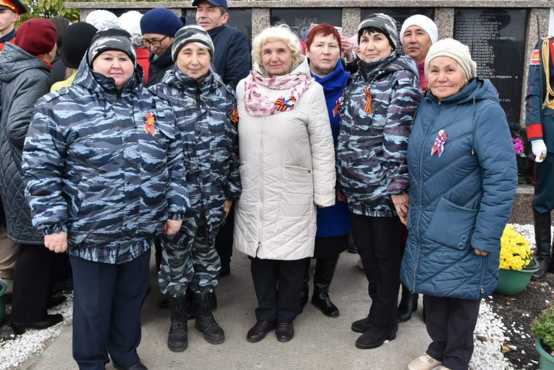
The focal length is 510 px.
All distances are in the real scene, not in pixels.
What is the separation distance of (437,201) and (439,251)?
25 cm

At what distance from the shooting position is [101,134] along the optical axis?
2343 mm

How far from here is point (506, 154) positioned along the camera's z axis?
2342 millimetres

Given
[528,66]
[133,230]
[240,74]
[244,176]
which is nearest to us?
[133,230]

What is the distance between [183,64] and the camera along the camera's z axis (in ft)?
9.11

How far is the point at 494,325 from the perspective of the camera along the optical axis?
344 cm

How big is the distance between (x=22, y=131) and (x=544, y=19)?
504 centimetres

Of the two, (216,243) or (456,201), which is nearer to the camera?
(456,201)

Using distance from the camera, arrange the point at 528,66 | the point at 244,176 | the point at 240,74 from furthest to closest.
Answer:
1. the point at 528,66
2. the point at 240,74
3. the point at 244,176

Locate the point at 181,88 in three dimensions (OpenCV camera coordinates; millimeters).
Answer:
(-532, -538, 2824)

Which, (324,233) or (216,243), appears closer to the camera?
(324,233)

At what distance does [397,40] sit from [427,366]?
1803 millimetres

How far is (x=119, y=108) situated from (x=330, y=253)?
5.30 ft

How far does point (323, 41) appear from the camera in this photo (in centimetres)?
311

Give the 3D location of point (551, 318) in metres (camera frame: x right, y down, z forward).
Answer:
(1.47, 0.71, 2.78)

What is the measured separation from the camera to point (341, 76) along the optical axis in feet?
10.3

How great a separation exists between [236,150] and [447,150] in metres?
1.20

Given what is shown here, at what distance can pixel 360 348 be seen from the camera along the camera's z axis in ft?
10.2

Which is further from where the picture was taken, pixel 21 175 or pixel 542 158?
pixel 542 158

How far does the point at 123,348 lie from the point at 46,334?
843 millimetres

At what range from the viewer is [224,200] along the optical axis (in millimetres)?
3040

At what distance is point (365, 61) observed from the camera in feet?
9.29

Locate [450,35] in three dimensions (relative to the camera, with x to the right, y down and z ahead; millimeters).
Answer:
(1849, -1601, 5402)
